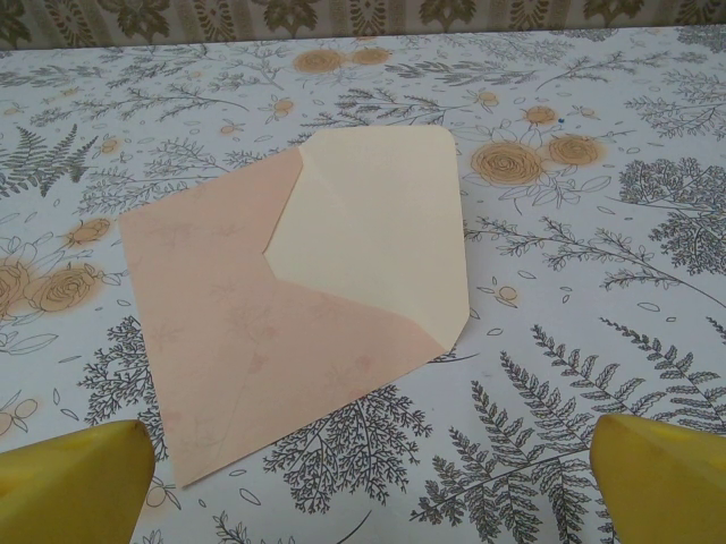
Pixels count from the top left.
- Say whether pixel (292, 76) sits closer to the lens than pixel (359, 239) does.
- no
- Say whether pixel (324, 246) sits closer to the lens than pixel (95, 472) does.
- no
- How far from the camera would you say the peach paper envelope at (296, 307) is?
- 0.199 m
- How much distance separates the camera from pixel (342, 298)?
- 0.201 m
